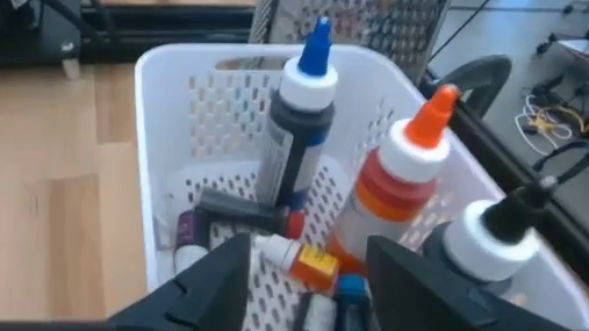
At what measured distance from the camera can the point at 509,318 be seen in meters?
0.061

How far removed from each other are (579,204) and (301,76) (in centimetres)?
190.5

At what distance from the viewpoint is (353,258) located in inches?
8.12

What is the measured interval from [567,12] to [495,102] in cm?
205.8

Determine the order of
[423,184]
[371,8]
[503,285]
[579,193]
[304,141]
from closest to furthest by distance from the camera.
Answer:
1. [503,285]
2. [423,184]
3. [304,141]
4. [371,8]
5. [579,193]

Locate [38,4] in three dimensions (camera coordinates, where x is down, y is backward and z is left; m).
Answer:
(-0.138, -0.318, 0.218)

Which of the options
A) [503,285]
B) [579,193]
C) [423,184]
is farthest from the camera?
[579,193]

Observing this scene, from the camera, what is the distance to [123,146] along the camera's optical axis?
26.1 centimetres

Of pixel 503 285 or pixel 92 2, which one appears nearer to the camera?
pixel 503 285

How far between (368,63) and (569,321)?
0.555 ft

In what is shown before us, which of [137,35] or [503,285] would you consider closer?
[503,285]

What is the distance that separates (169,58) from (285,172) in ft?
0.291

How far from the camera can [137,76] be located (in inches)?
7.08

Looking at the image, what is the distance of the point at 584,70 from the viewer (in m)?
2.377

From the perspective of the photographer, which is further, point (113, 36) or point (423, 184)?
point (113, 36)

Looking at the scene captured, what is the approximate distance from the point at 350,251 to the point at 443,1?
0.586 feet

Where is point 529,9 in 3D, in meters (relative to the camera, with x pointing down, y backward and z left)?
(-1.303, -3.279, -1.968)

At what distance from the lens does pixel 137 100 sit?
16.5 cm

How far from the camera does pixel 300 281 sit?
213mm

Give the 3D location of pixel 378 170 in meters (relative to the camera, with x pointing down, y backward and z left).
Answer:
(0.002, -0.174, -0.038)

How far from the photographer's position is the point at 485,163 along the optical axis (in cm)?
31.9

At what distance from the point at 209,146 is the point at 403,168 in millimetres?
134

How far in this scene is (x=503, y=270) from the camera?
0.438ft
